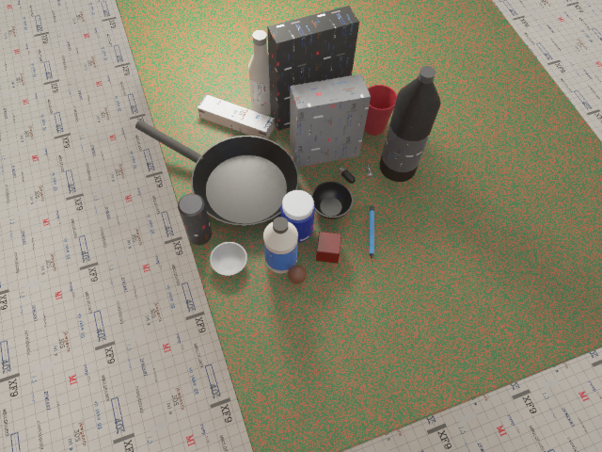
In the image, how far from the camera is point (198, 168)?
1237mm

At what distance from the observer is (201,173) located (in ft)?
4.083

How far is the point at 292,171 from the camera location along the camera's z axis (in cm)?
124.5

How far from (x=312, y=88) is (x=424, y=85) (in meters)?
0.234

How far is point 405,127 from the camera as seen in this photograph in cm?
110.9

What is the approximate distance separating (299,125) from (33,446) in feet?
4.903

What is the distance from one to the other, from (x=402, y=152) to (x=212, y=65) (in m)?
0.586

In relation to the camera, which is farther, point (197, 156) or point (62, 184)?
point (62, 184)

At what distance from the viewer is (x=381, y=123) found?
129.4 centimetres

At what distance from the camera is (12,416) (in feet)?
6.212

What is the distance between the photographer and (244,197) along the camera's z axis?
124.1 cm

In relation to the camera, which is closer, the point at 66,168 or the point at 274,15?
the point at 274,15

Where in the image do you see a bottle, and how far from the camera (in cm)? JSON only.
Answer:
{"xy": [280, 245], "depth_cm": 105.6}

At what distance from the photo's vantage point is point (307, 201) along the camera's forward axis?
43.76 inches

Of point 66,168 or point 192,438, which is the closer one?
point 192,438

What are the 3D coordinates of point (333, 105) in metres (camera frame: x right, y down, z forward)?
(0.067, -0.248, 1.123)

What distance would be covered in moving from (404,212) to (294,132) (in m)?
0.308

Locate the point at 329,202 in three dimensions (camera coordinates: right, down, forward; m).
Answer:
(0.065, -0.053, 1.240)
